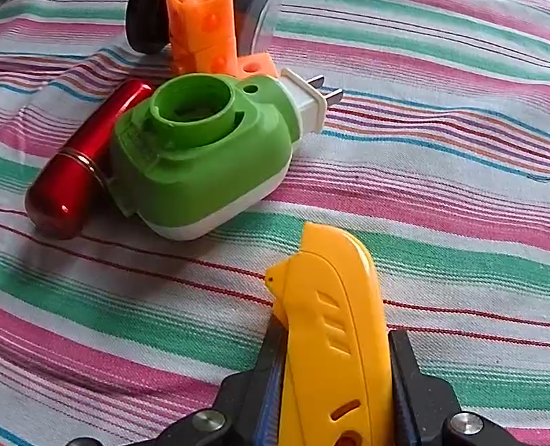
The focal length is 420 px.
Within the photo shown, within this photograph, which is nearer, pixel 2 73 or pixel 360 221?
pixel 360 221

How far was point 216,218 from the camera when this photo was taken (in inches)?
5.35

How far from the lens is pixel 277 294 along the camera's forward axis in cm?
11.3

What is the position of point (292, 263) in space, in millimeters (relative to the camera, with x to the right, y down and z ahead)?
(5, 11, 115)

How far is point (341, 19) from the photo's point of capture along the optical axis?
0.750 ft

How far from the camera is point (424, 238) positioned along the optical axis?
0.474 feet

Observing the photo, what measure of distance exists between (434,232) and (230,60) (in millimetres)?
104

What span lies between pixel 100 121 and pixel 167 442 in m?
0.123

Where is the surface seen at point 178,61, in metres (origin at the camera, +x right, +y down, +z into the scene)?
(-0.040, -0.064, 0.157)

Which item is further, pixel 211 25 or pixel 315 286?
pixel 211 25

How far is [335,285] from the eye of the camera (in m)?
0.109

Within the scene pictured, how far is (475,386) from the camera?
113 mm

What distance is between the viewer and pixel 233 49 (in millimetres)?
159

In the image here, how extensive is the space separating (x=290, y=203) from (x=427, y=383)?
8.4cm

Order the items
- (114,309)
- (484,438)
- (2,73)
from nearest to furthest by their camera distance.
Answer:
(484,438)
(114,309)
(2,73)

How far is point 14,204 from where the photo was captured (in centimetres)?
15.7

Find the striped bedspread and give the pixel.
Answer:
(509,177)

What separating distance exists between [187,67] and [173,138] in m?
0.048
